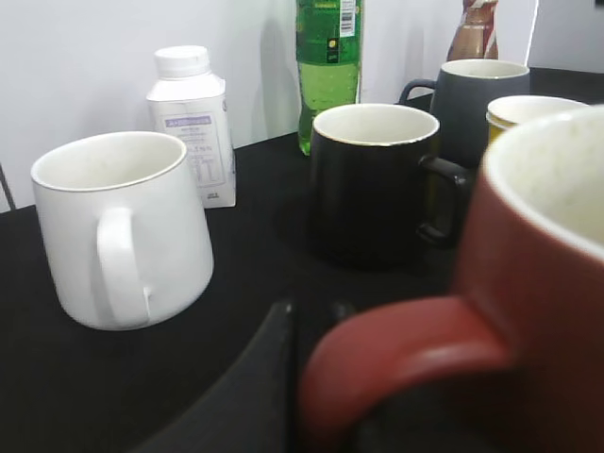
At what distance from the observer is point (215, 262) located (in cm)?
30.9

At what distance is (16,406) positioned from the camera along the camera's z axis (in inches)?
8.39

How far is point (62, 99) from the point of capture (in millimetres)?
384

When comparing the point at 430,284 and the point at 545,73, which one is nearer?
the point at 430,284

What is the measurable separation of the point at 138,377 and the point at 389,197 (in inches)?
6.61

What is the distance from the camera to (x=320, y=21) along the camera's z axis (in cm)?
40.2

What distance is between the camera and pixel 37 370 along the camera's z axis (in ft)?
0.760

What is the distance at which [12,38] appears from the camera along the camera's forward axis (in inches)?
13.71

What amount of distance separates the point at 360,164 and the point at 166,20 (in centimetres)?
24.9

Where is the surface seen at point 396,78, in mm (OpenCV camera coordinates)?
(126, -176, 621)

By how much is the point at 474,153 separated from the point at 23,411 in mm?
389

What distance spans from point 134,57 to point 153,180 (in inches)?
8.80

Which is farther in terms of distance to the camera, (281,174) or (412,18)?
(412,18)

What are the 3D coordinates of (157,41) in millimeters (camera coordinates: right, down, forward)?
(-128, -149, 412)

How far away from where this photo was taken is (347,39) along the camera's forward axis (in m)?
0.411

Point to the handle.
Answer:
(407, 349)

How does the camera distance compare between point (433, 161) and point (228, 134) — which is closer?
point (433, 161)

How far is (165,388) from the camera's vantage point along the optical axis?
8.66 inches
